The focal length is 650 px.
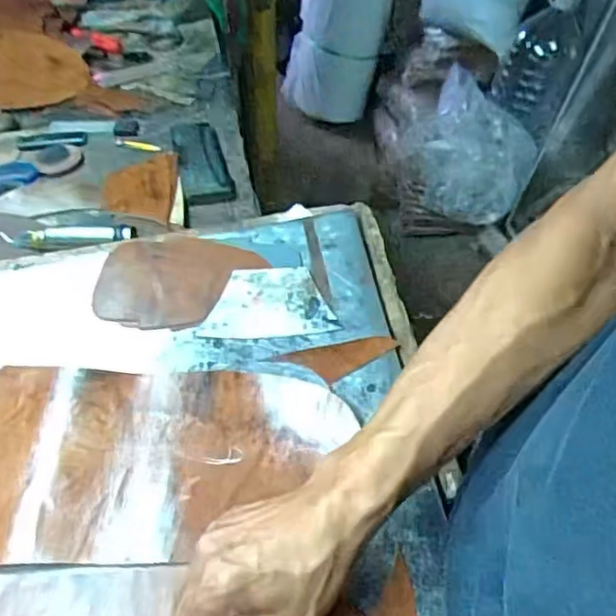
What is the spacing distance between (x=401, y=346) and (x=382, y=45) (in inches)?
74.58

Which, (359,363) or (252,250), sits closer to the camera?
(359,363)

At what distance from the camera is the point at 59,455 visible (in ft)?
1.593

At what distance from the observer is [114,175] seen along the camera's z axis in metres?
0.723

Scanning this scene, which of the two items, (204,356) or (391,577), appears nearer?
(391,577)

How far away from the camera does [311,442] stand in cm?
48.3

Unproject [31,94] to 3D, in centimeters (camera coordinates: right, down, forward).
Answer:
(-38.6, -29.8, 90.1)

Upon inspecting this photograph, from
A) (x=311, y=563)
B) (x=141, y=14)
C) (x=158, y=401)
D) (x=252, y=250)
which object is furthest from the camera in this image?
(x=141, y=14)

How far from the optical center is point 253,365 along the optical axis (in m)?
0.540

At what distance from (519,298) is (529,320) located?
1.4 cm

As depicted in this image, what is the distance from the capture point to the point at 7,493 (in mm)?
463

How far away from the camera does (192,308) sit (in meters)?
0.576

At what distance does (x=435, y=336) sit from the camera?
0.390 m

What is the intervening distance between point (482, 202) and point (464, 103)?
0.903 feet

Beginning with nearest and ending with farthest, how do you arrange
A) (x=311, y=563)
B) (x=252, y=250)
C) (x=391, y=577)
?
(x=311, y=563)
(x=391, y=577)
(x=252, y=250)

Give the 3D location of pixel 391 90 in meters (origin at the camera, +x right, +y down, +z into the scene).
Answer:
(0.288, -0.748, 2.212)

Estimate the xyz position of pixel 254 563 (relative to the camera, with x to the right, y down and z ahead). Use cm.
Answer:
(-2.9, 13.7, 34.6)

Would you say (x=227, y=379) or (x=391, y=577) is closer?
(x=391, y=577)

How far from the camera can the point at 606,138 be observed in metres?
1.707

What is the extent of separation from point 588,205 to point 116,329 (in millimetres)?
398

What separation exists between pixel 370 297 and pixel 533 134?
1330mm

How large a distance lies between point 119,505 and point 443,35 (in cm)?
180.9

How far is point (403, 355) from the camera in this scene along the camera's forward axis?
54.1 centimetres
